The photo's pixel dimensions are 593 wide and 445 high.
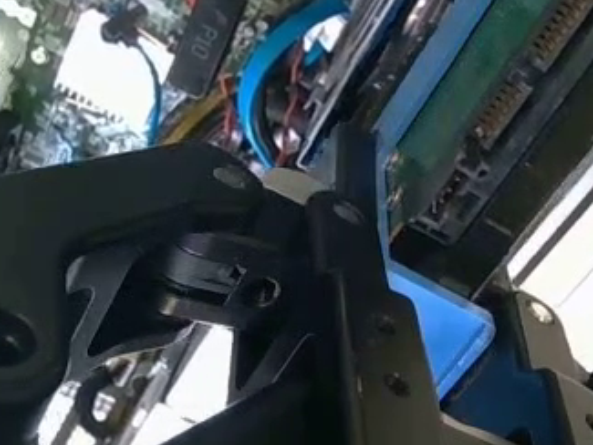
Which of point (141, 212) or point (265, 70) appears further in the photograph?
point (265, 70)

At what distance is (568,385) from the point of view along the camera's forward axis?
3.91 inches

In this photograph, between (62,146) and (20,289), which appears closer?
(20,289)

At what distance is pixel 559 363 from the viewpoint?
4.48 inches

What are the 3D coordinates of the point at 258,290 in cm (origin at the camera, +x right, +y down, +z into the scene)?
(-0.6, 1.1, 11.7)

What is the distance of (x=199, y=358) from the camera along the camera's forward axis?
0.813 feet

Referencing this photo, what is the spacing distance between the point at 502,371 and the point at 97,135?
301mm

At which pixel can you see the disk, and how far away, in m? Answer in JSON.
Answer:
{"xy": [546, 28], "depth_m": 0.131}

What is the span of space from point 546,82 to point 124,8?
0.828ft

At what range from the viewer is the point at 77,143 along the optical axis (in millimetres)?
381

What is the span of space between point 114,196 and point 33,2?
28.7 cm

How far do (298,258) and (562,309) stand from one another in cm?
33.4

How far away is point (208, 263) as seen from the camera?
111 millimetres

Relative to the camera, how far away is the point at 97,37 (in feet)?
1.135

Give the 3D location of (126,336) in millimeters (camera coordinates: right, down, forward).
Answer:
(-26, 18, 116)

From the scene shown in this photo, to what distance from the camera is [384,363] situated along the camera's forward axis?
86 mm

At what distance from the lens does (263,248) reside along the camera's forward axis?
0.369 feet

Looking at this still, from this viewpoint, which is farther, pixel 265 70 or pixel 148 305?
pixel 265 70
